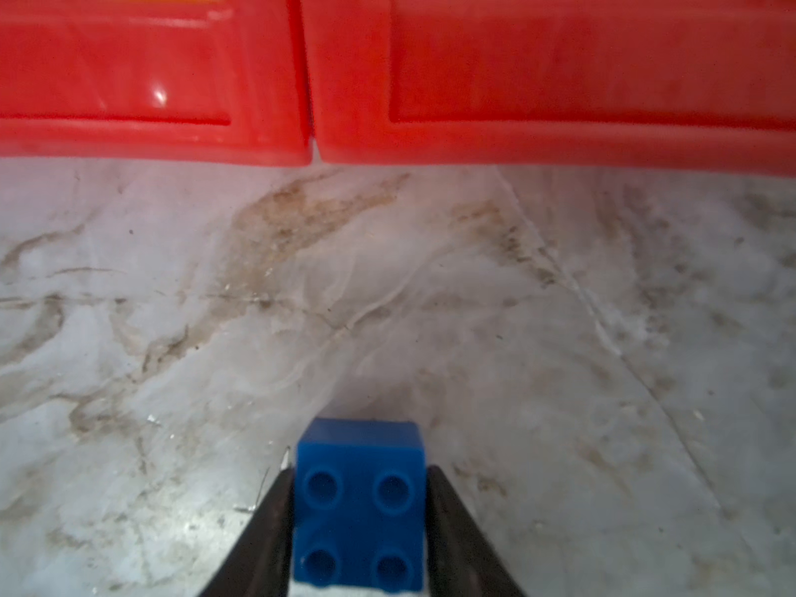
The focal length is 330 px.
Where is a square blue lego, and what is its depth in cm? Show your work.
Location: (362, 473)
Endpoints: (294, 503), (424, 507)
Span in the image = √((424 − 294)² + (507 − 503)²) = 130 px
True span ≈ 3.0 cm
Depth = focal length × true span / span in the image = 330 × 3.0 / 130 = 7.6 cm
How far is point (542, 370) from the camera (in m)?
0.096
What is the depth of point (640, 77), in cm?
6.1
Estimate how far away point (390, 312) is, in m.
0.100
